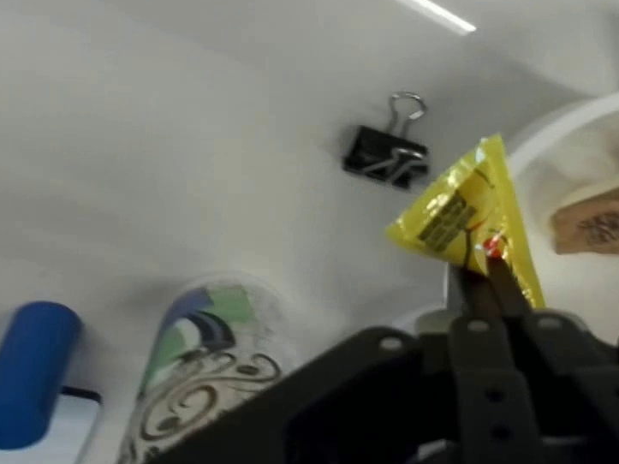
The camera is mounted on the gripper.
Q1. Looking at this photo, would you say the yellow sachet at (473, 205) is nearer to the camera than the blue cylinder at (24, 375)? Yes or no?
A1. Yes.

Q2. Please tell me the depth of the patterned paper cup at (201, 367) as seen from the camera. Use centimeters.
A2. I'd say 24.3 cm.

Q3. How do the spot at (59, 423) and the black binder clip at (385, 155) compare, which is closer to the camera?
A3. The black binder clip at (385, 155) is the nearer one.

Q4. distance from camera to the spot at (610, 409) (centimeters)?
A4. 9.1 cm.

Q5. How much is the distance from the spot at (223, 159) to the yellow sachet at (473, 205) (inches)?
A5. My estimate is 5.6 in.

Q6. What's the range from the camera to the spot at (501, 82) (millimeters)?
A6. It's about 263 mm away.

